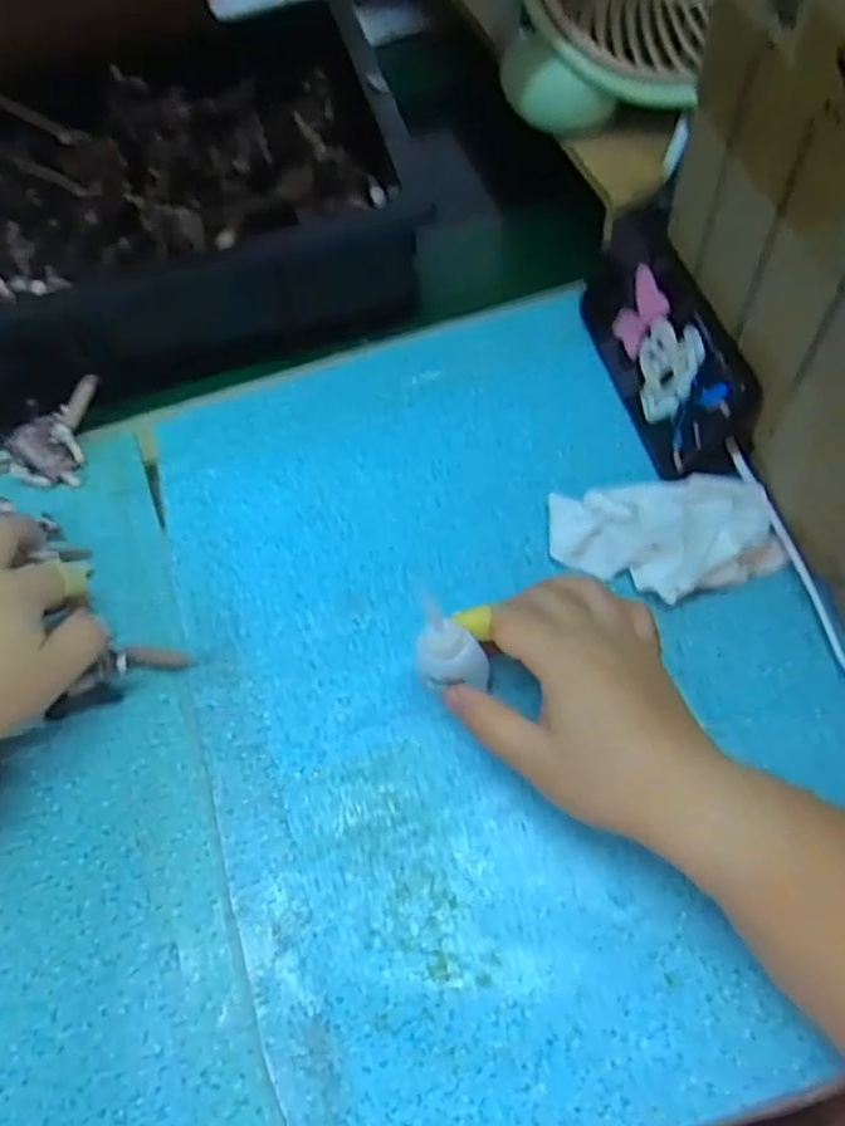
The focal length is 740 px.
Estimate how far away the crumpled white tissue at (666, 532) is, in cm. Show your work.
Edge pixels: (550, 557), (772, 528)
Physical size ≈ 11.7 cm
Apparent size = √((772 − 550)² + (557 − 528)²) = 224 px
Distance from the camera = focal length × physical size / apparent size = 740 × 11.7 / 224 = 38.7 cm
